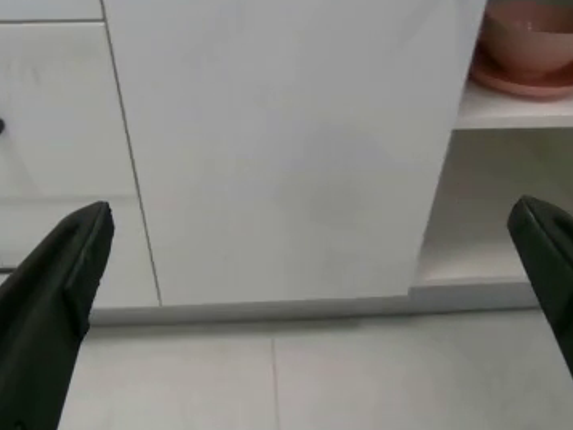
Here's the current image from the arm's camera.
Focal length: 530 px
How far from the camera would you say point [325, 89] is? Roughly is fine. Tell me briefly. Relative to the camera, point [325, 89] sits at a depth of 60 cm.
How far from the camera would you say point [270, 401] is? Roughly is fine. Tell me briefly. Relative to the camera, point [270, 401] sits at a depth of 80 cm.
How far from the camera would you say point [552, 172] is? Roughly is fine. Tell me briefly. Relative to the camera, point [552, 172] sits at a depth of 104 cm.
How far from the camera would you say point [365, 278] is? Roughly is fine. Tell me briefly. Relative to the camera, point [365, 278] sits at a depth of 79 cm.
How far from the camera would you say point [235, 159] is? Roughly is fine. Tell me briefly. Relative to the camera, point [235, 159] sits at a depth of 65 cm.
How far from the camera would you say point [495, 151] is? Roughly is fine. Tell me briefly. Relative to the camera, point [495, 151] sits at a depth of 107 cm.
